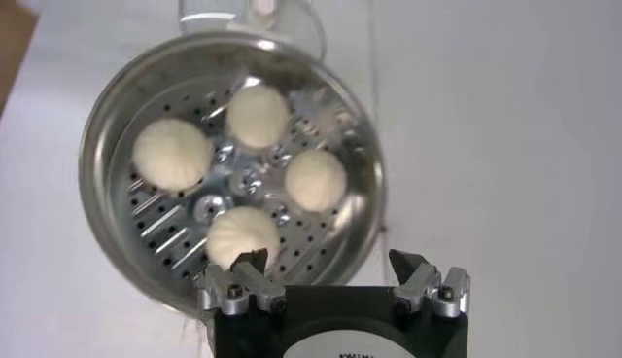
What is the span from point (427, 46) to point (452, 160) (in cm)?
27.5

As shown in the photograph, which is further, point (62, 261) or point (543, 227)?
point (543, 227)

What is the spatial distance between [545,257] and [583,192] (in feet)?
0.608

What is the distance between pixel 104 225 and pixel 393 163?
511mm

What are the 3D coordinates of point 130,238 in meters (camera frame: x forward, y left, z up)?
(0.311, 0.181, -0.057)

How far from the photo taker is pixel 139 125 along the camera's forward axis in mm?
349

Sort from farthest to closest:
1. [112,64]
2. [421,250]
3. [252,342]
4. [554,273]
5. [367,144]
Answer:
[554,273]
[421,250]
[112,64]
[367,144]
[252,342]

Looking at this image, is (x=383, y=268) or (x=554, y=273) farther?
(x=554, y=273)

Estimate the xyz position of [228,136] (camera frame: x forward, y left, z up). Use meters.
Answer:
(0.387, 0.104, 0.053)

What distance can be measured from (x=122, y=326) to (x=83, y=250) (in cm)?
11.4

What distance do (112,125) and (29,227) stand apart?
234mm

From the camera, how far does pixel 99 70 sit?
0.501 meters

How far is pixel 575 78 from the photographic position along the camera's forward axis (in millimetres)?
765

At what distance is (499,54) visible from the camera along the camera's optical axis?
2.499 feet

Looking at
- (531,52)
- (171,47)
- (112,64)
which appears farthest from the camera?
(531,52)

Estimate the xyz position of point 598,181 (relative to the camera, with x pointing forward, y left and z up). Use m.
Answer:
(0.720, -0.647, -0.002)

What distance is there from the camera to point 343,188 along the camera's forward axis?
38.6cm

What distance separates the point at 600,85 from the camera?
764 mm

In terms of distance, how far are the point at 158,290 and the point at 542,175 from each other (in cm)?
81.1

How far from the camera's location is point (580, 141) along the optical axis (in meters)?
0.744

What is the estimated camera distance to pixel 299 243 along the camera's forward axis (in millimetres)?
382

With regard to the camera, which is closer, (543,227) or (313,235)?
(313,235)

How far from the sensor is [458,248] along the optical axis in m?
0.638
